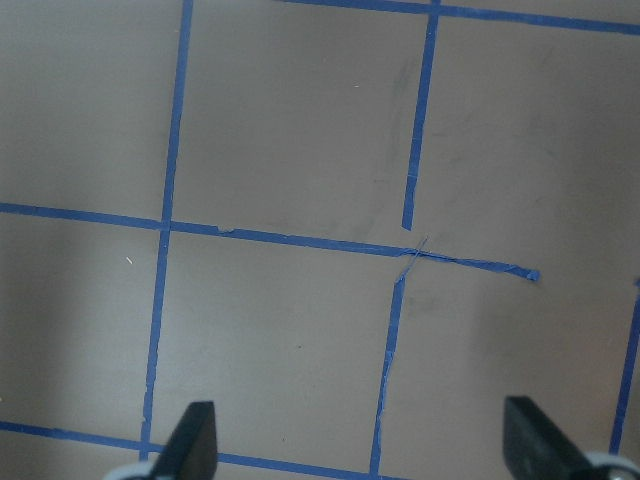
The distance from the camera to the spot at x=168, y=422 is 489 mm.
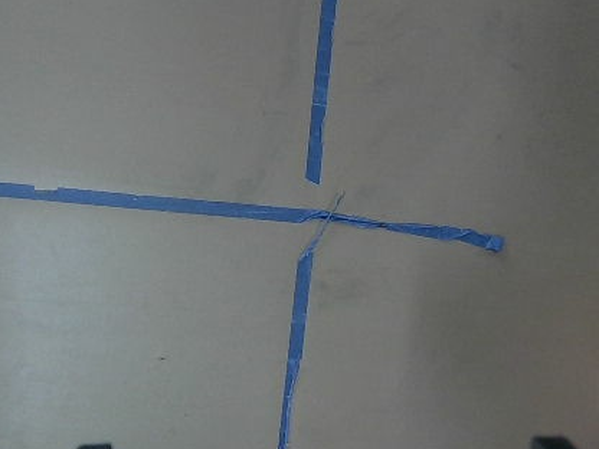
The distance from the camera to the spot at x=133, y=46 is 442 mm.
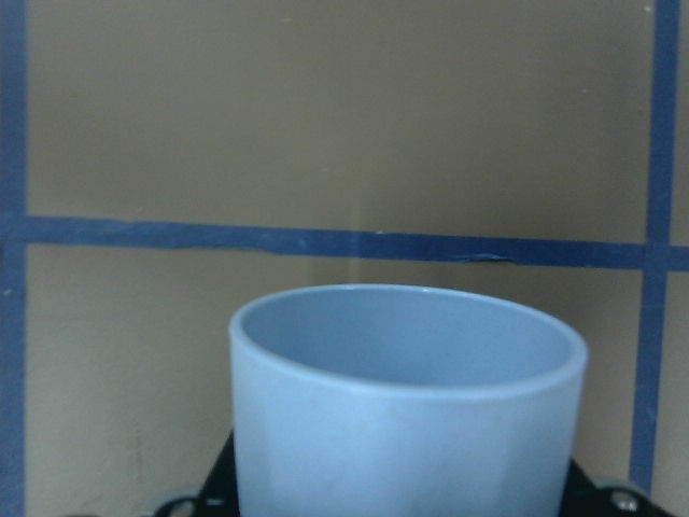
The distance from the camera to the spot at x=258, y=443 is 100 mm.
